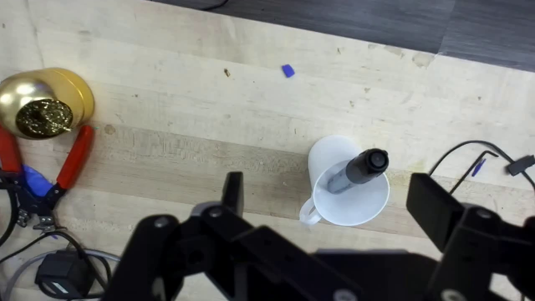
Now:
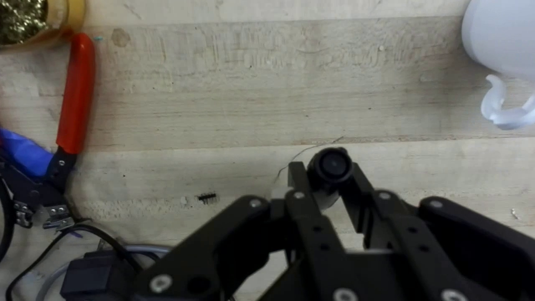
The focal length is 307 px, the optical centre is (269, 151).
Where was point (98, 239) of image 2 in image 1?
[68, 242]
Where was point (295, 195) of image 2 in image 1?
on the gripper
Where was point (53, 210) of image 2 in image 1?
[43, 219]
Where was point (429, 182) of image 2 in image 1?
hidden
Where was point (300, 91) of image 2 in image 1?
[212, 176]
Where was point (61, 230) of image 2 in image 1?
[45, 232]
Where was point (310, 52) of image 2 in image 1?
[219, 157]
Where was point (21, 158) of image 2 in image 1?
[31, 184]
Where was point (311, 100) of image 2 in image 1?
[218, 182]
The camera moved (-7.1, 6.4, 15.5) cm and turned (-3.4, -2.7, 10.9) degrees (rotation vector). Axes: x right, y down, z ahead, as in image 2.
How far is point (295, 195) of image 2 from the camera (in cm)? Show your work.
In image 1: it moves with the camera, so can't triangulate
Depth ~ 12.7 cm
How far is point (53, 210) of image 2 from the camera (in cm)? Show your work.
In image 1: (43, 219)
Lens distortion: small
Without the rotation = (43, 219) rotated by (3.4, 2.7, -10.9) degrees = (82, 236)
Parallax in x = 82 - 53 = 29 px
Pixels from centre = 82 - 269 = -187 px
Depth = (focal length * move right - pixels from centre * move ahead) / parallax = (307 * (-7.1) - (-187) * 15.5) / 29 = (-2179.7 - (-2898.5)) / 29 = 718.8 / 29 = 24.8 cm
